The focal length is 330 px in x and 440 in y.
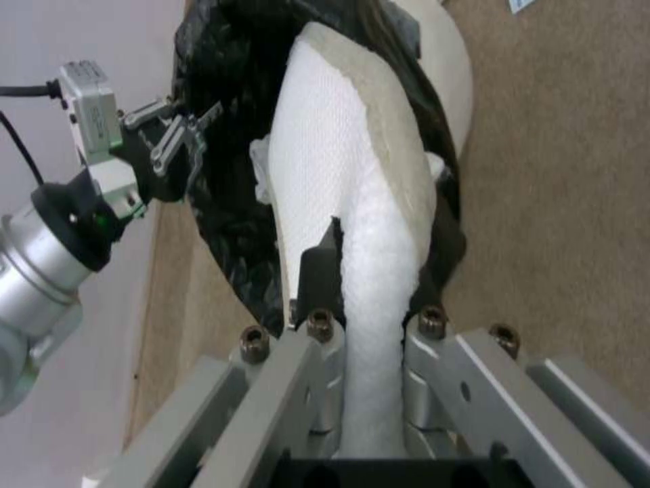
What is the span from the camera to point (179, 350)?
777 millimetres

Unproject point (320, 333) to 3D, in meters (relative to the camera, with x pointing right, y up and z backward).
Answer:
(-0.001, -0.018, -0.089)

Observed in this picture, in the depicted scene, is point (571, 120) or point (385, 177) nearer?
point (385, 177)

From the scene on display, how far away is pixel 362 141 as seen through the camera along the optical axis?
0.118m

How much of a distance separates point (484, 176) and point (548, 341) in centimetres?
17.5

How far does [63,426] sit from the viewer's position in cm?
72.6

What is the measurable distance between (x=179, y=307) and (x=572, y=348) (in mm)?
756

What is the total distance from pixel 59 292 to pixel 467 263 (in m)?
0.456

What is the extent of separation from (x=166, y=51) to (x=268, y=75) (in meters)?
0.613

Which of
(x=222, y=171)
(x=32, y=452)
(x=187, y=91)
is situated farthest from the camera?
(x=32, y=452)

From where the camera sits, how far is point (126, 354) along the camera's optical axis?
0.828 m

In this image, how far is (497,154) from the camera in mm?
438

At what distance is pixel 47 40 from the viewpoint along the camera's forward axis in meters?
0.618

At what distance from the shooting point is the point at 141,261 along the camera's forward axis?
32.46 inches

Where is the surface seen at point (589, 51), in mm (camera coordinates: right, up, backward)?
(321, 175, -392)

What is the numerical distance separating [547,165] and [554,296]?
123mm

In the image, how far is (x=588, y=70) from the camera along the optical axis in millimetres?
391

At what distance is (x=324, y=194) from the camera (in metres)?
0.137

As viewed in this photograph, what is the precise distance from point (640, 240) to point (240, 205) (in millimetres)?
447

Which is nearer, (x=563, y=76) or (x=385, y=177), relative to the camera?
(x=385, y=177)

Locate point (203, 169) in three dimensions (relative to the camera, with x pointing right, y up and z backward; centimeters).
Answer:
(-12.4, 5.9, -33.9)

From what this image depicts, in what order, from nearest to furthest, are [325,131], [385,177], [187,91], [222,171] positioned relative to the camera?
[385,177]
[325,131]
[187,91]
[222,171]

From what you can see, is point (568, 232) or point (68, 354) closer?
point (568, 232)
